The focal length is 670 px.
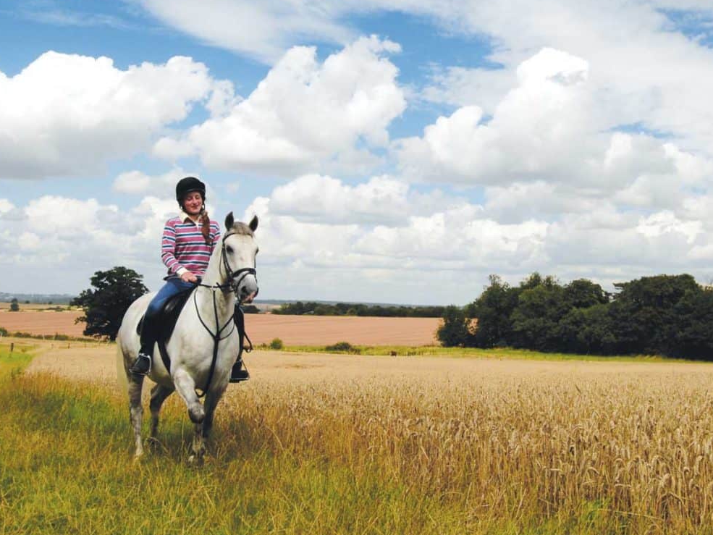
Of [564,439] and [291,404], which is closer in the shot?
[564,439]

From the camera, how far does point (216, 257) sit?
772 centimetres

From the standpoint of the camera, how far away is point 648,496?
20.7ft

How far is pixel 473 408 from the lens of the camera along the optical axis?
1054cm

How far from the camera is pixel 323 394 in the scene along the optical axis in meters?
12.7

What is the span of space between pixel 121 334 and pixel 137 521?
455 cm

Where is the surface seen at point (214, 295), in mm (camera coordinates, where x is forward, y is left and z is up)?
(7756, 1650, -321)

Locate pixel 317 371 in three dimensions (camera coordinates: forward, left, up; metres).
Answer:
(38.20, 2.24, -5.94)

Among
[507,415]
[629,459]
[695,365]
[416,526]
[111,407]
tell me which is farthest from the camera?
[695,365]

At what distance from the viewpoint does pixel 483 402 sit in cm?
1112

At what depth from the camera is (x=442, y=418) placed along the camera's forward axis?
969 centimetres

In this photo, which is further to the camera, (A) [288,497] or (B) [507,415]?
(B) [507,415]

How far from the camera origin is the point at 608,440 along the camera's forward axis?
7486mm

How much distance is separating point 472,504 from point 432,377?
15044mm

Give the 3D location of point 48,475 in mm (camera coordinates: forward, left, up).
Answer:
(6975, 3214, -2179)

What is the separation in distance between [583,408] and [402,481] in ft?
14.6

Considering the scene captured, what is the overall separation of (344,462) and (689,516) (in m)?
3.80

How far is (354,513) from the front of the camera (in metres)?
5.74

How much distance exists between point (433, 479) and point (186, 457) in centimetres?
311

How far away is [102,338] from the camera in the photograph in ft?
262

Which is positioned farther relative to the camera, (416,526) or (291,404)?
(291,404)

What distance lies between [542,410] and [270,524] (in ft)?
19.7

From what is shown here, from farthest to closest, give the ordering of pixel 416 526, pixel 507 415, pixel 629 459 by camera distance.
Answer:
1. pixel 507 415
2. pixel 629 459
3. pixel 416 526
